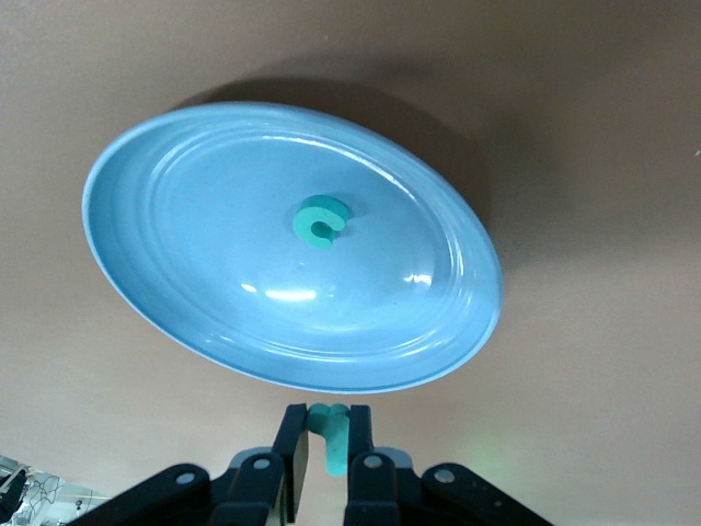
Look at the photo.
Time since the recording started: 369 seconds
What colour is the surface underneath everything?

Beige or light brown

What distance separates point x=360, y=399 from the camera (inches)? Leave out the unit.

13.2

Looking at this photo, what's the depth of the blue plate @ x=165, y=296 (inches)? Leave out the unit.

9.5

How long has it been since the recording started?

It has been 369 seconds since the recording started.

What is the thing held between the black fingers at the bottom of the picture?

It is a small teal piece with a bumpy, rounded top.

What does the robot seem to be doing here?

Placing small teal pieces onto a plate

